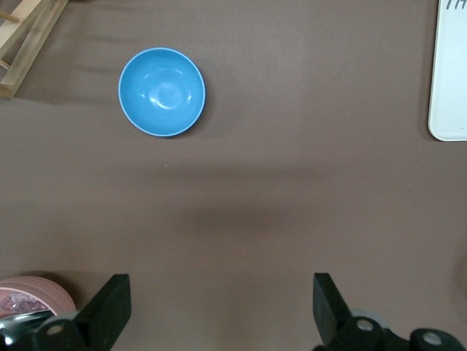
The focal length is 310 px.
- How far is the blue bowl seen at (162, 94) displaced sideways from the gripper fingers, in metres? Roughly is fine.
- 0.12 metres to the left, approximately.
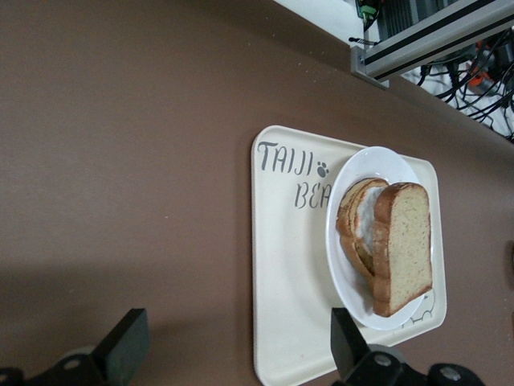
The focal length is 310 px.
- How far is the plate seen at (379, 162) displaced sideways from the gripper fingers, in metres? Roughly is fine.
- 0.17 metres to the right, approximately.
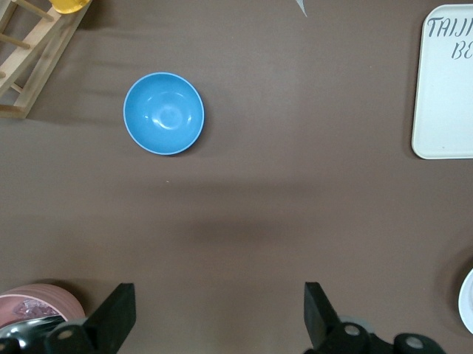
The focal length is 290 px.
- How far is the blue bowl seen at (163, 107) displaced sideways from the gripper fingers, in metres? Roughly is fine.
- 0.13 metres to the left, approximately.
